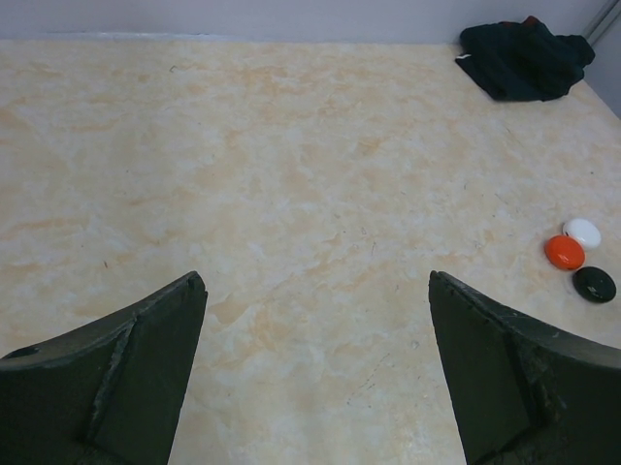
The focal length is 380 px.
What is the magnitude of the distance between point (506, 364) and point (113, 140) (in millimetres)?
510

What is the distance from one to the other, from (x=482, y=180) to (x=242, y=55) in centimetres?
42.4

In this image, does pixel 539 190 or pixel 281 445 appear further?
pixel 539 190

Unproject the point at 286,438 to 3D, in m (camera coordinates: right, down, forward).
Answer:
(-0.026, 0.184, 0.337)

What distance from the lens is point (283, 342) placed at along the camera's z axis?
1.251ft

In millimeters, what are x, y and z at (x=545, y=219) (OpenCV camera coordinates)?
(331, -20, 540)

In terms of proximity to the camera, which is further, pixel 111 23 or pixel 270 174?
pixel 111 23

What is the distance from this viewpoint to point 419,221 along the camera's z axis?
49.6 cm

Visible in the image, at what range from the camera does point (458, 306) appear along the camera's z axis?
0.390 feet

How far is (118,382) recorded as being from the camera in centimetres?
8.4

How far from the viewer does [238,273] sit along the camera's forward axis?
0.411m

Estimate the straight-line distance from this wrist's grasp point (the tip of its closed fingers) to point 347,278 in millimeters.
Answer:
288

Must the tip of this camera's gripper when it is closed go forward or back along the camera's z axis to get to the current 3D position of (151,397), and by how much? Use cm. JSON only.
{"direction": "back", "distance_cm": 4.8}

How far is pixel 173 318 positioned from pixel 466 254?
17.15 inches

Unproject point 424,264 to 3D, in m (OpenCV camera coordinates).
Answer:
(0.133, 0.039, 0.462)

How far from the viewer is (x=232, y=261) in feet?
1.371

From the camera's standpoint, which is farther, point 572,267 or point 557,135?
point 557,135

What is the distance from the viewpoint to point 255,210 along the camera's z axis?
0.458 meters

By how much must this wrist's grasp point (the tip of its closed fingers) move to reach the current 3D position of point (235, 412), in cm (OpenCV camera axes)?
(-7.3, 14.3, 19.1)

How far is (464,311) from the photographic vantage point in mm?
113

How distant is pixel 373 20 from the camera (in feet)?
2.179

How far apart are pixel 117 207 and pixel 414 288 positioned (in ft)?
1.155

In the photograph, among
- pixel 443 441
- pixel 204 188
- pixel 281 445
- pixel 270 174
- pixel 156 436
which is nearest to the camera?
pixel 156 436

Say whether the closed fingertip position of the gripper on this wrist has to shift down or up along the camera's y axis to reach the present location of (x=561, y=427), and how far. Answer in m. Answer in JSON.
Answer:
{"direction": "down", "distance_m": 0.017}

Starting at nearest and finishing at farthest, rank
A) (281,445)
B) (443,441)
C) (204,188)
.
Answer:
(281,445) < (443,441) < (204,188)

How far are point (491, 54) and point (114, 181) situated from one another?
2.130ft

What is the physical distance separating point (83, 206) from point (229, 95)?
257 millimetres
